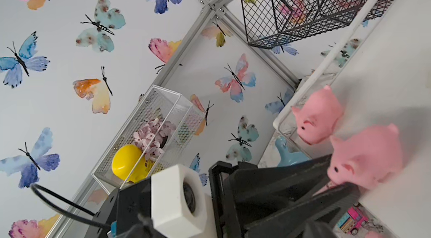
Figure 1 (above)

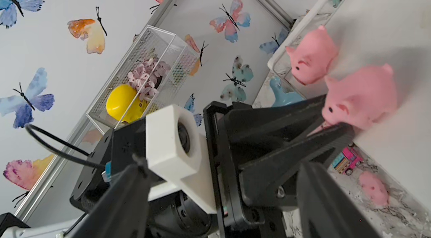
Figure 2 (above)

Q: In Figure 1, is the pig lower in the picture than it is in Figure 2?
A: yes
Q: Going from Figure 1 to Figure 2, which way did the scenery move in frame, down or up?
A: up
